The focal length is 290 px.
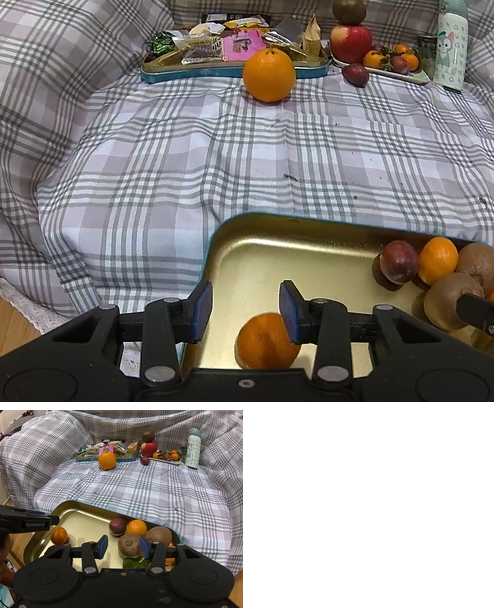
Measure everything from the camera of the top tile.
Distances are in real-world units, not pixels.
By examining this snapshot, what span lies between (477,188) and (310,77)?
0.920 ft

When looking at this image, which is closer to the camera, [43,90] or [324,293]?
[324,293]

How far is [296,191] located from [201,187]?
0.090 meters

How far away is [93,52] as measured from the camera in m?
0.349

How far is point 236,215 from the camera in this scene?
230mm

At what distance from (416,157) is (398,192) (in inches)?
2.60

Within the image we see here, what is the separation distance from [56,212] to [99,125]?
14.7 cm

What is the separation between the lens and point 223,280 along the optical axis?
228 millimetres

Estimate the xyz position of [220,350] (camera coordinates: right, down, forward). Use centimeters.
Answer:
(-1.9, 10.7, 19.1)

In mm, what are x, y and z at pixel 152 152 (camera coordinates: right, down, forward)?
(-106, -56, 317)

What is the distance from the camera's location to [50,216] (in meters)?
0.269

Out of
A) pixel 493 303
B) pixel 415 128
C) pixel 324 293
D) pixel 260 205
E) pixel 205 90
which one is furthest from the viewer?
pixel 205 90

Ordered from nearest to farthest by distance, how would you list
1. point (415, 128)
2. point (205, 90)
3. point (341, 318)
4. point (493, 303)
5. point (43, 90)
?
point (341, 318)
point (493, 303)
point (43, 90)
point (415, 128)
point (205, 90)

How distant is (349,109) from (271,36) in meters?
0.180

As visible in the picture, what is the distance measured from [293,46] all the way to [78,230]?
400 millimetres

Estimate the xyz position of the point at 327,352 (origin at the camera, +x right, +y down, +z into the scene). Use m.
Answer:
(0.021, 0.039, 0.067)

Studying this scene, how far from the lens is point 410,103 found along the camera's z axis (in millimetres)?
385

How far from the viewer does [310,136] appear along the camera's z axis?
32.8 cm

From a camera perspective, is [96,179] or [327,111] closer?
[96,179]

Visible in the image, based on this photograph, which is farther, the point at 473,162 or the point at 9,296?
the point at 9,296

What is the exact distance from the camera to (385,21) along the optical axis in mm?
466

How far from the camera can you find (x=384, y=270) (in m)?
0.221

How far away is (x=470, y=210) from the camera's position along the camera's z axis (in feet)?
0.831
